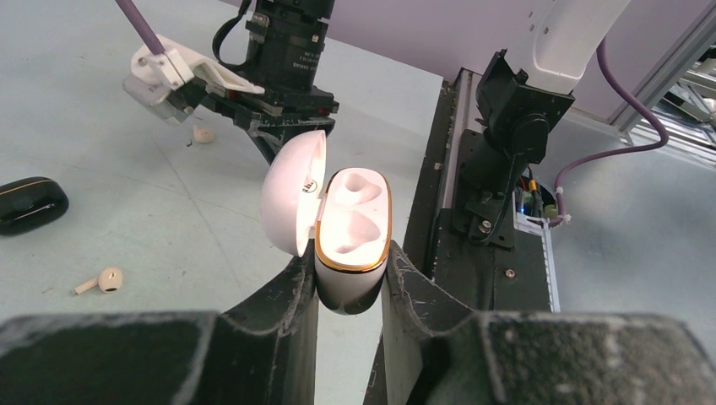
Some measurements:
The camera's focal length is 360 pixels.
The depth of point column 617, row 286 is 388 millimeters.
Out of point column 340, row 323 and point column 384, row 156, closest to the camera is point column 340, row 323.
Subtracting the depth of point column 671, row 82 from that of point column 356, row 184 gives -440 millimeters.
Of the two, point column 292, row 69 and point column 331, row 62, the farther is point column 331, row 62.
